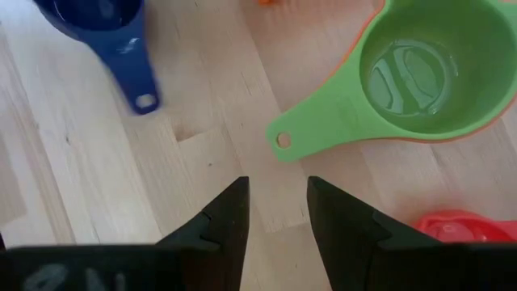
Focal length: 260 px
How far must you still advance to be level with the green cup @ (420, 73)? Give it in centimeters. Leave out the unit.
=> 8.9
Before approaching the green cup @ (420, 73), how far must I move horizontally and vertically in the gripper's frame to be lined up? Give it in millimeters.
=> right: 100; up: 39
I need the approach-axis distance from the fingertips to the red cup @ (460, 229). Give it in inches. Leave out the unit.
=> 1.5
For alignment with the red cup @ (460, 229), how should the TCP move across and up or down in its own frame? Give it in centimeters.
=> right: 11.7; down: 5.1
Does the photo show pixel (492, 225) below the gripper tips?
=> yes
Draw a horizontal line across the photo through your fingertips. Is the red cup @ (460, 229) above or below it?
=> below
